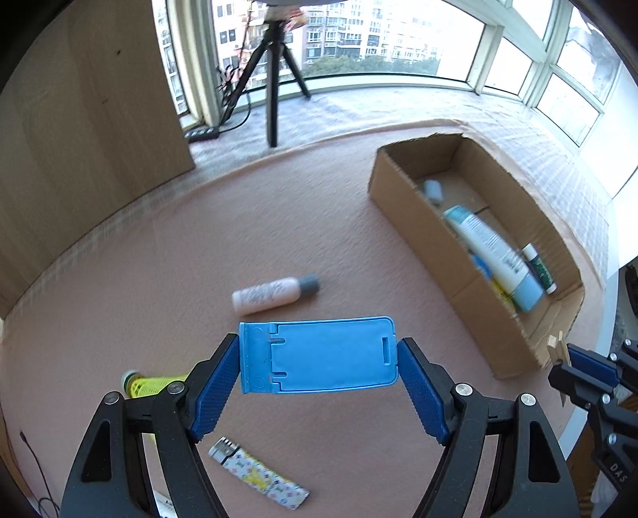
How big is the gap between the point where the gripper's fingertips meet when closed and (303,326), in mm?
19

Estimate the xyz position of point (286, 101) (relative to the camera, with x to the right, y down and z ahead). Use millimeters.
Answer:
(-66, -327, 384)

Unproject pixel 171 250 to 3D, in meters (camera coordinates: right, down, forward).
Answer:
(-0.158, -0.023, 0.225)

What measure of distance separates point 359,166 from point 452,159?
14.0 cm

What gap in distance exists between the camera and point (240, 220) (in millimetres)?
244

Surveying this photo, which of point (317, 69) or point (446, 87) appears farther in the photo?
point (446, 87)

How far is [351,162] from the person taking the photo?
294 mm

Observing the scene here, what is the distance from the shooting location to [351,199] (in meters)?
0.263

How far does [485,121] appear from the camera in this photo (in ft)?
1.478

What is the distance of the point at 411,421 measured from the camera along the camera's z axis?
0.537 ft

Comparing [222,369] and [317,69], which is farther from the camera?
[317,69]

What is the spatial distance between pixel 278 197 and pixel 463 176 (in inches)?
10.17

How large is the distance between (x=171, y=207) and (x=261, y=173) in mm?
120

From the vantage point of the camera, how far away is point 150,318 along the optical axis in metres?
0.190

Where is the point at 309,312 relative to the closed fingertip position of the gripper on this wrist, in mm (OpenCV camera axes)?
(-9, -1, 73)

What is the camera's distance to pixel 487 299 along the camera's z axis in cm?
16.2

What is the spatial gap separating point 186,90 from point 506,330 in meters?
0.522

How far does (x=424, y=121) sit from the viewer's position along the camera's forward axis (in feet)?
1.209

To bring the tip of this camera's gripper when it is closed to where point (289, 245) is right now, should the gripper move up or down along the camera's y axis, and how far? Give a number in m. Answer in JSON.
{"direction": "up", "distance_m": 0.060}

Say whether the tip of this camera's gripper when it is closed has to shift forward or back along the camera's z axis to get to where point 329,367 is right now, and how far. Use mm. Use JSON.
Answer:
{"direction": "back", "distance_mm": 22}

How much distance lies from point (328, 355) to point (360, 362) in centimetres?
1.5

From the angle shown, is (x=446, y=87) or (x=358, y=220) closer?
(x=358, y=220)

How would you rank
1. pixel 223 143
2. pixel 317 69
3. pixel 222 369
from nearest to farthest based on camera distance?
1. pixel 222 369
2. pixel 223 143
3. pixel 317 69

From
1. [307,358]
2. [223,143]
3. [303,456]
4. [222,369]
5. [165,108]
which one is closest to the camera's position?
[222,369]

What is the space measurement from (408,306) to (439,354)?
5.3cm

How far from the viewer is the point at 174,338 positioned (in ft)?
0.606

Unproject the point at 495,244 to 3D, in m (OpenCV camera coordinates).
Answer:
(0.181, -0.029, 0.207)
